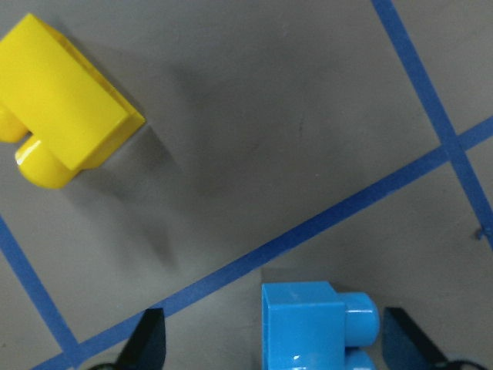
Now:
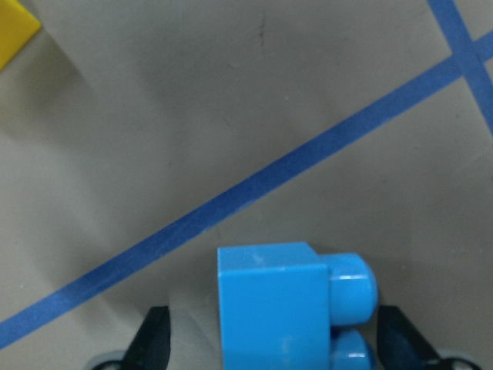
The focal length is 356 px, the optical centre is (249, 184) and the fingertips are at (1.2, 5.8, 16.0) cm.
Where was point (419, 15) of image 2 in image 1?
[417, 116]
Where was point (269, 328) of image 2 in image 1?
[302, 344]
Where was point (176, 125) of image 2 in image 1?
[235, 192]
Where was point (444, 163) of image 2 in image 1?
[434, 225]
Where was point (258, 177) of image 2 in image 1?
[294, 232]
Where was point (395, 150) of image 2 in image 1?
[396, 214]
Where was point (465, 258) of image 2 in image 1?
[448, 297]
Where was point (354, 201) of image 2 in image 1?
[365, 251]
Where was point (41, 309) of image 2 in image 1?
[130, 323]
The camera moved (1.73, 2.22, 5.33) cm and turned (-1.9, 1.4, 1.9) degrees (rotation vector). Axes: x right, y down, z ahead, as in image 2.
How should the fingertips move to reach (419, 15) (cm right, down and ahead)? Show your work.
Same point in image 1: (417, 116)
Lens distortion: small
Corrected for the turn = (417, 116) rotated by (1.9, -1.4, -1.9) degrees = (405, 99)
Parallax in y = 99 - 15 = 84 px
Pixels from centre = 99 - 184 = -85 px
Depth = (focal length * move down - pixels from centre * move ahead) / parallax = (356 * 2.22 - (-85) * 5.33) / 84 = (790.32 - (-453.05)) / 84 = 1243.37 / 84 = 14.8 cm
Right of the camera = (x - centre x) * depth / focal length = (419 - 249) * 14.8 / 356 = 7.1 cm
Down from the camera = (y - centre y) * depth / focal length = (15 - 184) * 14.8 / 356 = -7.0 cm
Offset = (right, down, depth) - fingertips = (7.1, -7.0, 14.8) - (1.2, 5.8, 16.0) = (5.9, -12.8, -1.2) cm
Would closing now pinch that exact spot? no
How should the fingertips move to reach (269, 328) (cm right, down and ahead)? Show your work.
Same point in image 1: (302, 344)
Lens distortion: small
Corrected for the turn = (302, 344) rotated by (1.9, -1.4, -1.9) degrees = (297, 328)
Parallax in x = 297 - 269 = 28 px
Pixels from centre = 297 - 249 = 48 px
Depth = (focal length * move right - pixels from centre * move ahead) / parallax = (356 * 1.73 - 48 * 5.33) / 28 = (615.88 - 255.84) / 28 = 360.04 / 28 = 12.9 cm
Right of the camera = (x - centre x) * depth / focal length = (269 - 249) * 12.9 / 356 = 0.7 cm
Down from the camera = (y - centre y) * depth / focal length = (328 - 184) * 12.9 / 356 = 5.2 cm
Offset = (right, down, depth) - fingertips = (0.7, 5.2, 12.9) - (1.2, 5.8, 16.0) = (-0.5, -0.6, -3.1) cm
Would closing now pinch that exact spot? maybe
